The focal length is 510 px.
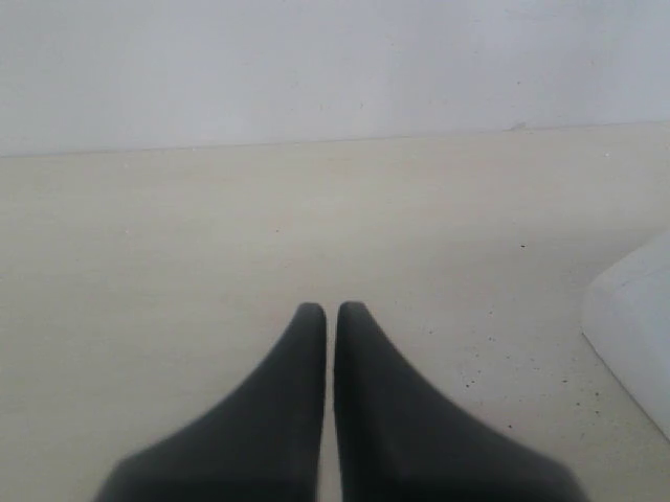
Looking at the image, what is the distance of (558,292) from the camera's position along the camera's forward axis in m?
0.400

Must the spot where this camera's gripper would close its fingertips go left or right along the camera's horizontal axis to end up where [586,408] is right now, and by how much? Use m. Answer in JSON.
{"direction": "right", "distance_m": 0.150}

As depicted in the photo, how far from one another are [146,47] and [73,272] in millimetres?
281

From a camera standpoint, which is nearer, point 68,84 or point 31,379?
point 31,379

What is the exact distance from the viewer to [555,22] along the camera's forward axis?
607mm

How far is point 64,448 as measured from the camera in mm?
298

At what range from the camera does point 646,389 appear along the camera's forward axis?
0.967 feet

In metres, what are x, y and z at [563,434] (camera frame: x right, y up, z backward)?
(0.132, -0.118, -0.297)

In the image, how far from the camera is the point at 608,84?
0.654m

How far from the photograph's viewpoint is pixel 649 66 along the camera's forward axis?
0.644m

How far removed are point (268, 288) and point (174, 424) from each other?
131 mm

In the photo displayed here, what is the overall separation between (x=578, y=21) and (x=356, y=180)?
1.063ft

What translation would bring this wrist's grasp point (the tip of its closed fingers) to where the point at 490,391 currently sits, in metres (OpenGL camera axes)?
(0.097, -0.070, -0.204)

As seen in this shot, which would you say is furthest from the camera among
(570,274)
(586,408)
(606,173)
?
(606,173)

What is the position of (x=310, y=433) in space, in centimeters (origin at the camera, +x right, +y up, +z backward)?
(-0.3, -2.6, -6.6)

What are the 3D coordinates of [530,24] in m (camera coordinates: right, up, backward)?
(0.230, 0.236, -0.605)

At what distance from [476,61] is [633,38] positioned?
0.189 metres

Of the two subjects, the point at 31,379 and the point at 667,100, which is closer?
the point at 31,379

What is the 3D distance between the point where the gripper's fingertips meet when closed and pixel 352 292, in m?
0.288

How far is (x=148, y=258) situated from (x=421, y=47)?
0.390 metres

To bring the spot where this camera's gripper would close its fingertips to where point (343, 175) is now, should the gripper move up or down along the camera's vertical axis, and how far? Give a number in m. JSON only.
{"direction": "up", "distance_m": 0.091}

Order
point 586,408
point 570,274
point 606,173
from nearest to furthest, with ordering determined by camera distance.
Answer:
point 586,408, point 570,274, point 606,173

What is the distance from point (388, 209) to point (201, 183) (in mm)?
213

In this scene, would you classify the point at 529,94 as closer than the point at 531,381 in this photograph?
No

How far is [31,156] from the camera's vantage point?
64.5 cm

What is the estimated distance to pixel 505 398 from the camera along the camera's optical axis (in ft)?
1.045

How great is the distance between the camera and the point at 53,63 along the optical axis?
1.924ft
